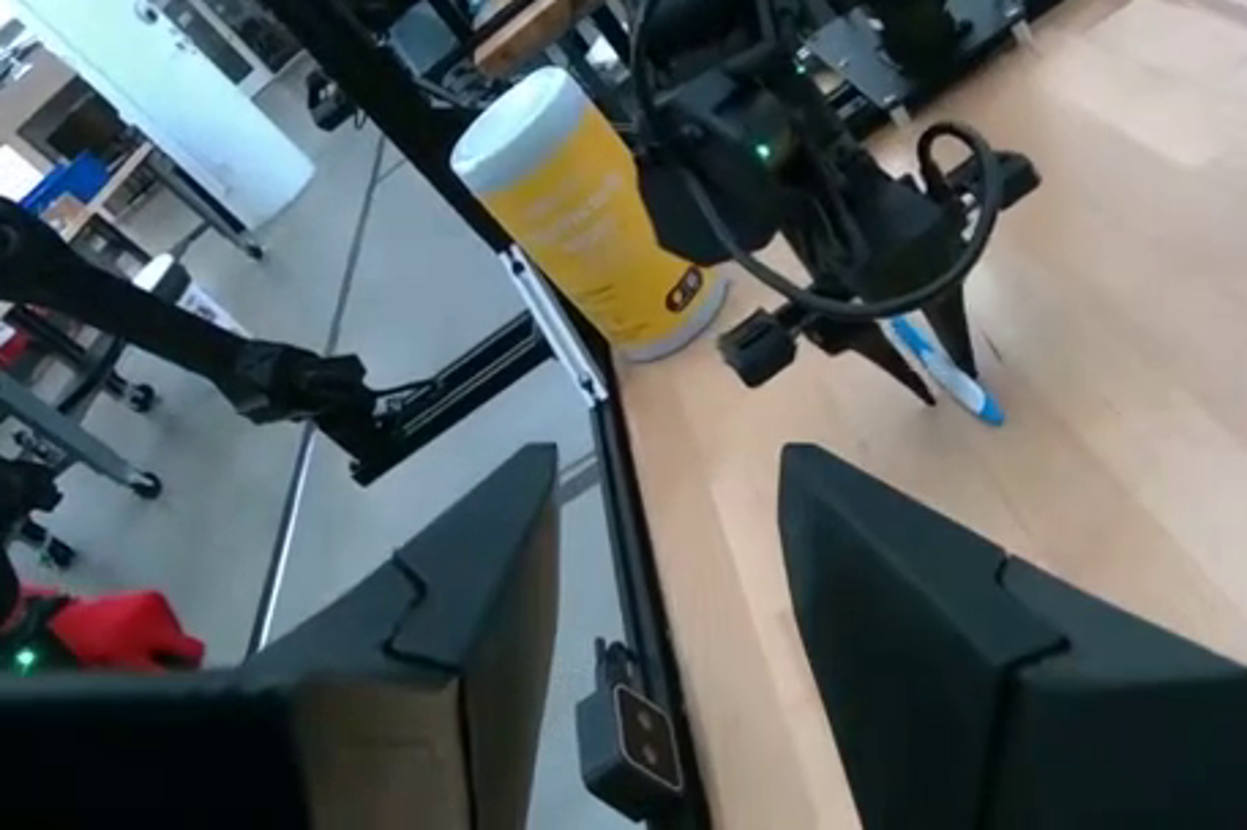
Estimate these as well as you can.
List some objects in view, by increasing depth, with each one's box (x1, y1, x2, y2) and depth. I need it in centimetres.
- yellow cylindrical canister: [450, 68, 726, 360], 59.8 cm
- blue bin: [19, 153, 109, 213], 515.4 cm

